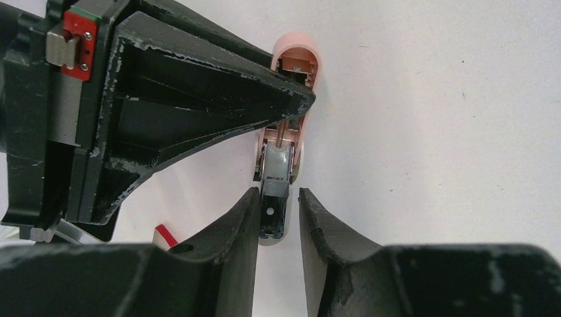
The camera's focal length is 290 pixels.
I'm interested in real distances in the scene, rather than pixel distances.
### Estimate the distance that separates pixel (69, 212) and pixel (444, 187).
Close to 0.185 meters.

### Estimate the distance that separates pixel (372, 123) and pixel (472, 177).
Close to 0.058 meters.

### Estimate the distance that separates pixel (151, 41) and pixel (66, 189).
Close to 0.082 meters.

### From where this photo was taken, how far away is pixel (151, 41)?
It's 0.090 meters away.

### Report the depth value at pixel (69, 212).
0.125 meters, roughly.

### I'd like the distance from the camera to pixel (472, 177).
The depth is 0.144 meters.

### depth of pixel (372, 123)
Roughly 0.165 meters from the viewpoint.

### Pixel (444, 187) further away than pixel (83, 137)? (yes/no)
yes

